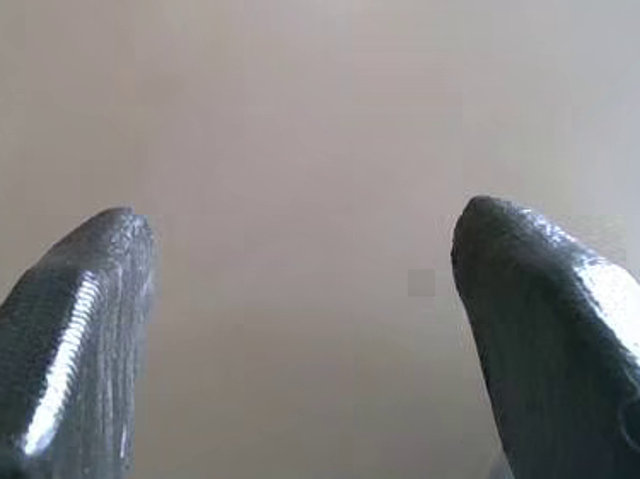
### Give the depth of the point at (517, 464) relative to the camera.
around 8.7 centimeters

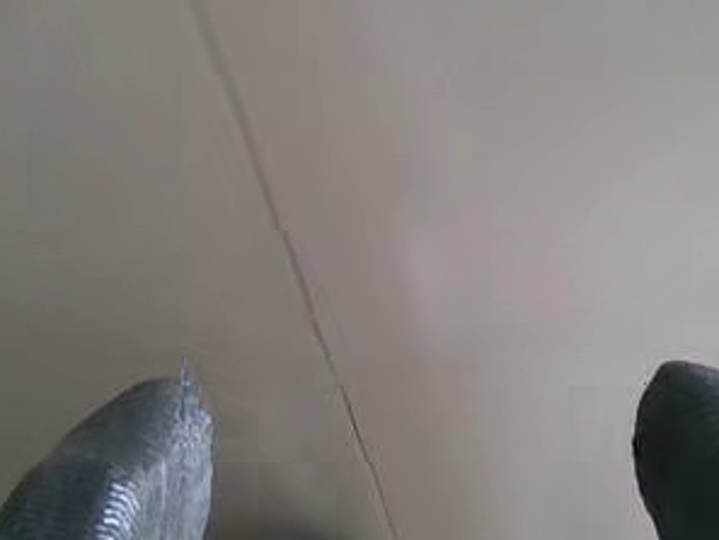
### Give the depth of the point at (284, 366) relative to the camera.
around 42.4 centimeters

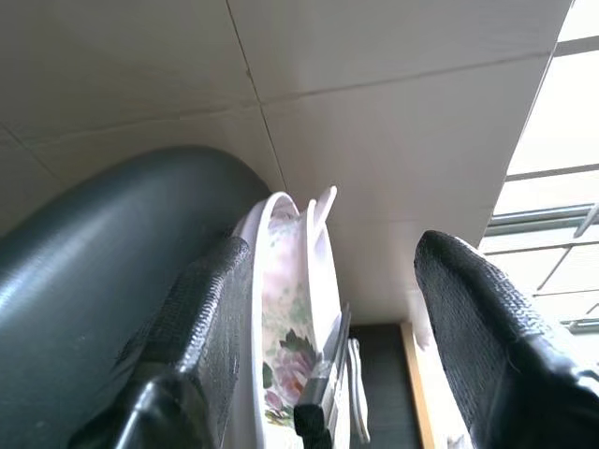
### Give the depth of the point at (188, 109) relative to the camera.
around 37.7 centimeters

